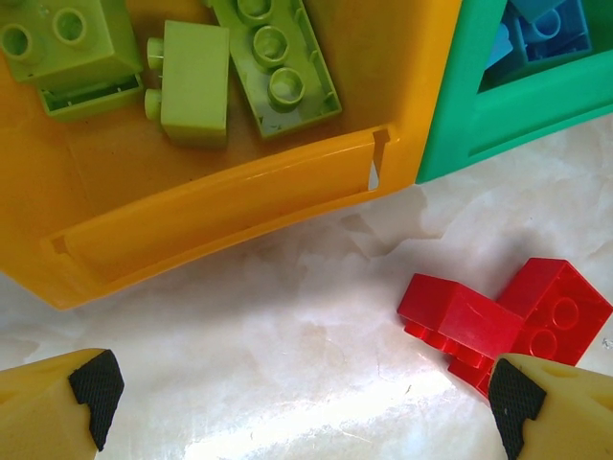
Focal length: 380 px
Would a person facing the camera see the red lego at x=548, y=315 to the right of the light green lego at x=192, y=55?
no
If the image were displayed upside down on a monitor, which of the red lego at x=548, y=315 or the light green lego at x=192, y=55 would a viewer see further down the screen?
the light green lego
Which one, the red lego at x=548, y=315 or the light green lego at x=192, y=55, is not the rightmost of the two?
the light green lego
